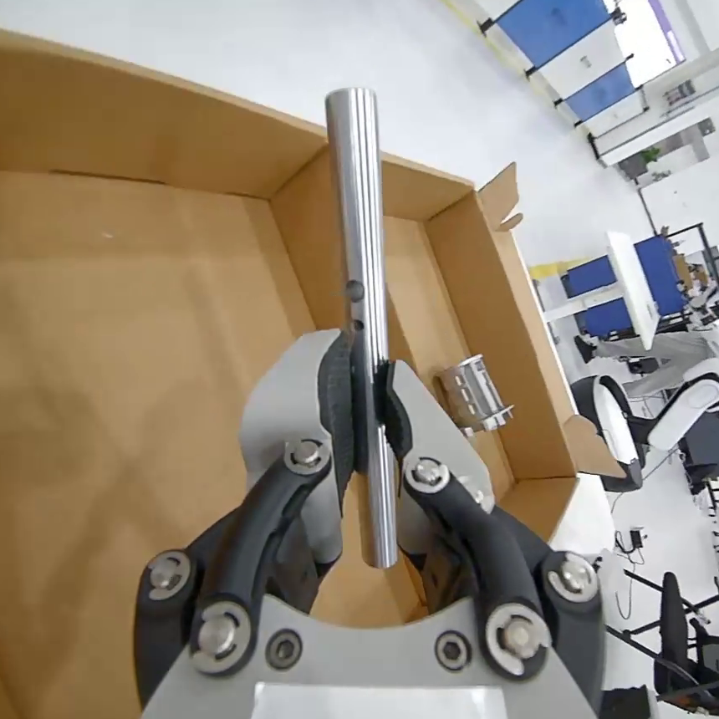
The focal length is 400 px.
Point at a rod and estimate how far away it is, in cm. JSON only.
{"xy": [358, 215], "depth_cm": 11.6}
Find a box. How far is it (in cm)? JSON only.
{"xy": [58, 325], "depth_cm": 16.5}
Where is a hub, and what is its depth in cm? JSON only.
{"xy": [473, 395], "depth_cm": 34.2}
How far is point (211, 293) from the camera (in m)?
0.22
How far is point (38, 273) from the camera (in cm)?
16.4
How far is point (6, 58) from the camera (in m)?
0.12
